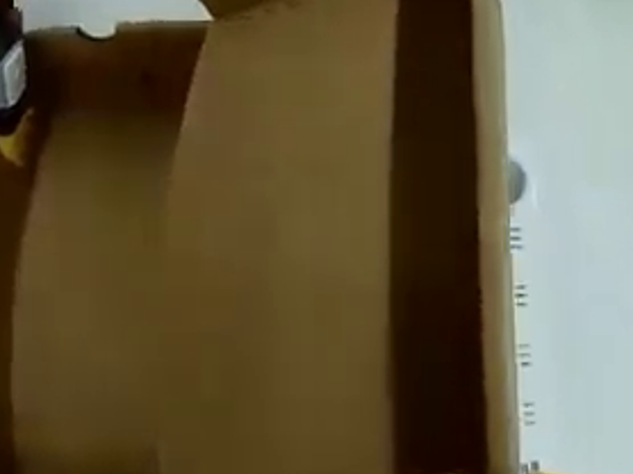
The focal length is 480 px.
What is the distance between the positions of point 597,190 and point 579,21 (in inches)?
7.19

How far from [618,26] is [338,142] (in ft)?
1.305

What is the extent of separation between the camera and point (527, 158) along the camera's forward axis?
33.9cm

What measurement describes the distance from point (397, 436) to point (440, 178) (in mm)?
86

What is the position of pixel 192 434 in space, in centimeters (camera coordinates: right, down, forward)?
(-5.5, 7.6, 18.0)

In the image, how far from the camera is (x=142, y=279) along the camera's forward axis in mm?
293

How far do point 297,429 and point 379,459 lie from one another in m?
0.031

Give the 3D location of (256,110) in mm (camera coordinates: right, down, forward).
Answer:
(-28, -53, 202)

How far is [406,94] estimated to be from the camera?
0.171 meters

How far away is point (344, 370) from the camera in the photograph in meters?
0.155

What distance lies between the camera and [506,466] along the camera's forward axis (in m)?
0.093

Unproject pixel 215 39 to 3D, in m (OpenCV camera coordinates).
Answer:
(-0.059, -0.099, 0.233)

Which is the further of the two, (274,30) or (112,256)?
(112,256)

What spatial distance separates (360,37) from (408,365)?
0.430 feet

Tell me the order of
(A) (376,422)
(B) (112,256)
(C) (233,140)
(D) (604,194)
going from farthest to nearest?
1. (D) (604,194)
2. (B) (112,256)
3. (C) (233,140)
4. (A) (376,422)

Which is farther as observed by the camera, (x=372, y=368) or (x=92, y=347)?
(x=92, y=347)

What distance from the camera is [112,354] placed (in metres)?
0.282

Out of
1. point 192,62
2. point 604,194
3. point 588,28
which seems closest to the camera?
point 192,62

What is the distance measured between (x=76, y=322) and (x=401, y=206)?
0.786 ft

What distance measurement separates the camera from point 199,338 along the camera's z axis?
18.6 centimetres

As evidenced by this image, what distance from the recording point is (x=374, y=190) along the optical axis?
166 millimetres

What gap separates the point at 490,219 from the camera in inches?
4.36
